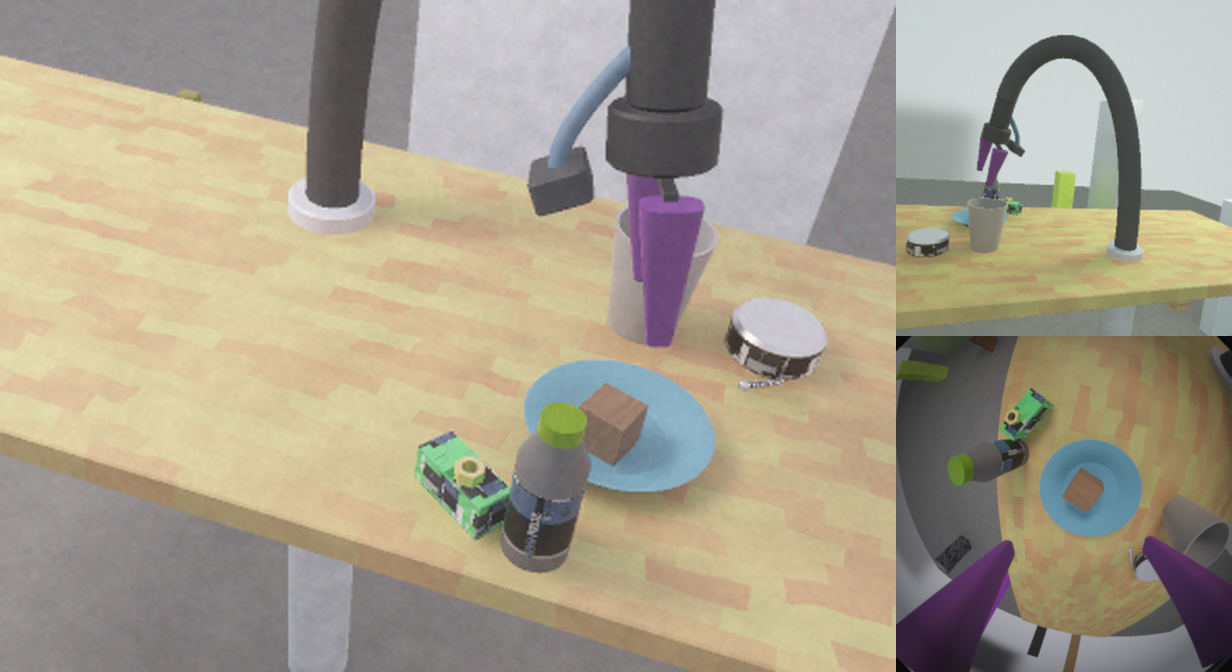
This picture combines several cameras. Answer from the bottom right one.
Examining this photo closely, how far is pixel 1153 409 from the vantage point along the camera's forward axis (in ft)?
0.468

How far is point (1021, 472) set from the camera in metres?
0.230

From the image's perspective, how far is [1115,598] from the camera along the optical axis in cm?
34.2

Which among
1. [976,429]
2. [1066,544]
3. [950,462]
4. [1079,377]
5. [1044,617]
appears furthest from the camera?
[976,429]

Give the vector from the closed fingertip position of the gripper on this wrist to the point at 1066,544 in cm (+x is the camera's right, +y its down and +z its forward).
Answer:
(-0.8, 4.8, 17.5)

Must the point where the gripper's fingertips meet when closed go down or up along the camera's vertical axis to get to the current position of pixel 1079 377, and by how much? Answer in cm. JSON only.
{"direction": "up", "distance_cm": 21.7}

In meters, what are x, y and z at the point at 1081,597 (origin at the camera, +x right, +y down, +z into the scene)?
(0.052, 0.286, 0.365)

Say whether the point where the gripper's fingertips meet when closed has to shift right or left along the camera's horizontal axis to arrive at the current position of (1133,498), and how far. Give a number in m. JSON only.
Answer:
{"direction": "right", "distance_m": 0.090}

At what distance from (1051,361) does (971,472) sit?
0.203m

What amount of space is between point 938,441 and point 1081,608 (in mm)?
2113

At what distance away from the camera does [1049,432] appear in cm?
19.2

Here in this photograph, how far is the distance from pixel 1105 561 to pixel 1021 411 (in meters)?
0.311

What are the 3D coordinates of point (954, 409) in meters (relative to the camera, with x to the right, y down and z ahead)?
(-1.145, -0.994, 0.927)

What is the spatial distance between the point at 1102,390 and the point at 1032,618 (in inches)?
37.00

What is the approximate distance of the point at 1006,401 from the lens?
178mm

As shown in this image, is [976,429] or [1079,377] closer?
[1079,377]

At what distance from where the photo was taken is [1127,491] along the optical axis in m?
0.195

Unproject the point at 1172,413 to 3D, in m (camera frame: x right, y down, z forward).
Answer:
(0.162, -0.136, 0.135)

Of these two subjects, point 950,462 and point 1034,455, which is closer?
point 950,462

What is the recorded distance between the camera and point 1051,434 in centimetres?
19.3

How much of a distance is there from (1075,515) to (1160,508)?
152 millimetres

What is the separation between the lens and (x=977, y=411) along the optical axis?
919mm

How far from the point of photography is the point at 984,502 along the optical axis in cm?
133.3

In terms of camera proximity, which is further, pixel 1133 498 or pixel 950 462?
pixel 1133 498

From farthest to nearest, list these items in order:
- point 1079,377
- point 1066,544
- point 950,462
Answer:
point 1066,544 → point 1079,377 → point 950,462

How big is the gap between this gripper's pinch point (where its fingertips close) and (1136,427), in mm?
180

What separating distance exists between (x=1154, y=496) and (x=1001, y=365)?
1437 millimetres
